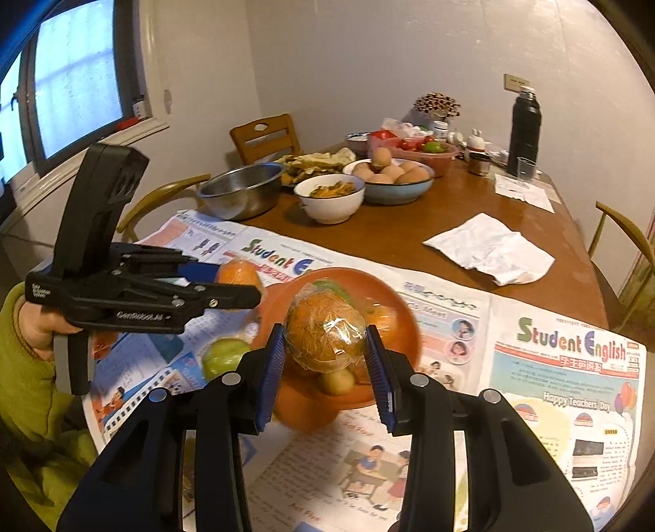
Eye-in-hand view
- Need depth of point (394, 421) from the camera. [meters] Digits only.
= 0.065
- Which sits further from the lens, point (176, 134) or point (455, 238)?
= point (176, 134)
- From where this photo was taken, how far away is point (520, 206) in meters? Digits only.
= 0.413
